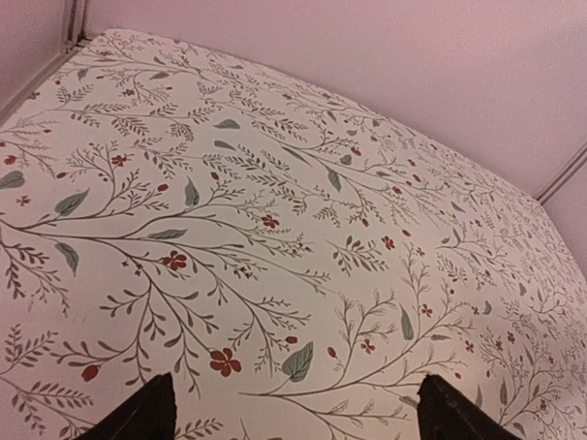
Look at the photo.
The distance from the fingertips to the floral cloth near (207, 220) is 17.7 cm.
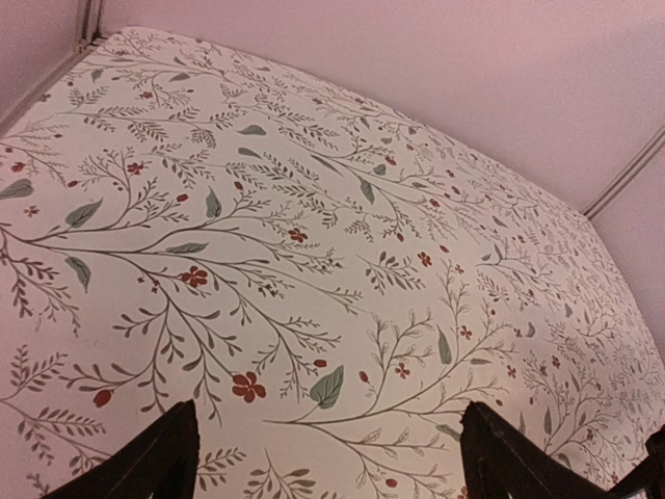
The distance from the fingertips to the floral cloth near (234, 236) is 17.5 cm.
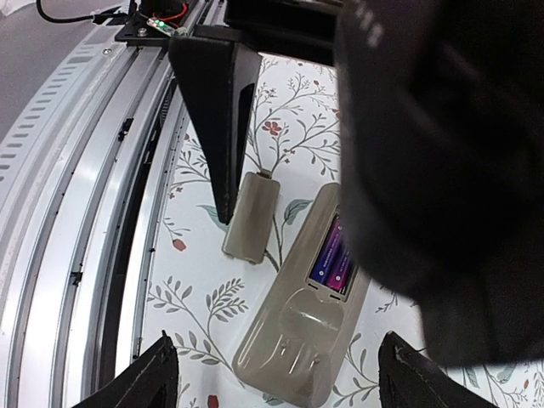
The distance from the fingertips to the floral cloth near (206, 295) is 6.3 cm.
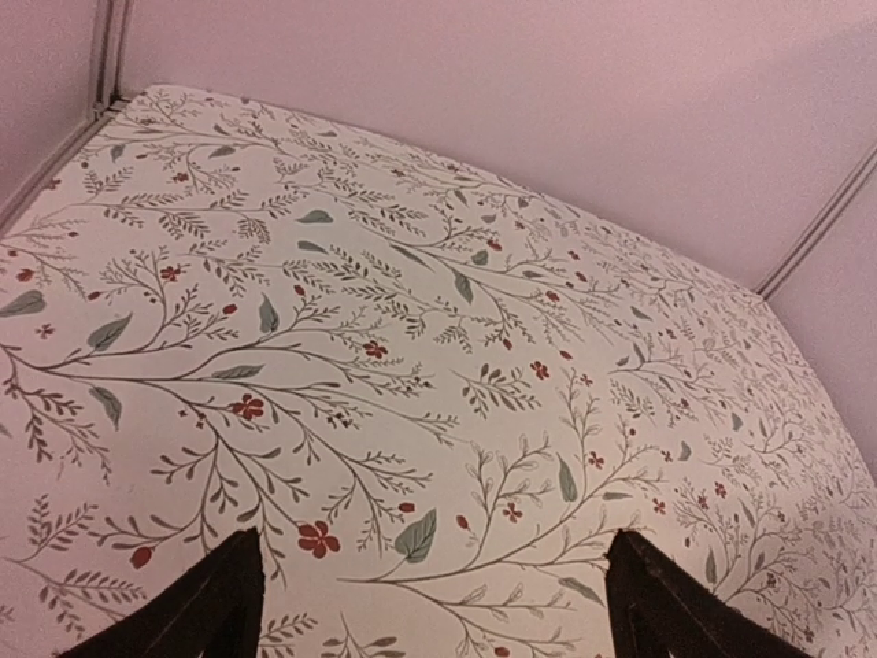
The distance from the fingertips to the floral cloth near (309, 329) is 20.3 cm.
